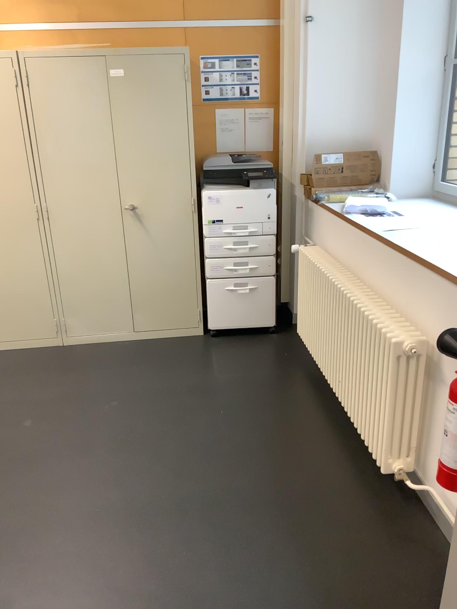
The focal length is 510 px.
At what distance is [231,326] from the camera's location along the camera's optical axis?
366cm

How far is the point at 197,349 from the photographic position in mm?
3492

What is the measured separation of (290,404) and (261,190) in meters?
1.42

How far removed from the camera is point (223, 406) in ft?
9.16

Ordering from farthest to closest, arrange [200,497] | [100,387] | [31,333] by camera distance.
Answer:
[31,333] > [100,387] > [200,497]

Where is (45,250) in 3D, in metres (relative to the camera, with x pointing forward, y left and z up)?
(3.38, 1.21, 0.32)

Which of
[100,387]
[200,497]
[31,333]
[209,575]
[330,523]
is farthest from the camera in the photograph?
[31,333]

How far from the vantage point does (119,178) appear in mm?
3273

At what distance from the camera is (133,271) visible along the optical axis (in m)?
3.49

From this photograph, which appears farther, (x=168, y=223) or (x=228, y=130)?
(x=228, y=130)

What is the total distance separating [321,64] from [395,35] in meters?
0.48

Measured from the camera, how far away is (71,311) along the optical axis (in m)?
3.55

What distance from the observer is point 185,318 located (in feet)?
12.0

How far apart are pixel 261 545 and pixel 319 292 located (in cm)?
142

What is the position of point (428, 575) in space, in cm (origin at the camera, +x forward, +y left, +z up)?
(172, -68, -95)

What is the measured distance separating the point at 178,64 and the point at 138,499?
2.47 m

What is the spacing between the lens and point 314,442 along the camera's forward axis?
245 centimetres

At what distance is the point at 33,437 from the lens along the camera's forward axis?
255cm

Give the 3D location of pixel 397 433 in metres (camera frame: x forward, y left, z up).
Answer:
(2.03, -0.68, -0.54)

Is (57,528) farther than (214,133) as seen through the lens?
No

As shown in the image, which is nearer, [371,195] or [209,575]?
[209,575]

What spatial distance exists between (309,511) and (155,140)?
2329 mm

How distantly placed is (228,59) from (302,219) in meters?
1.24
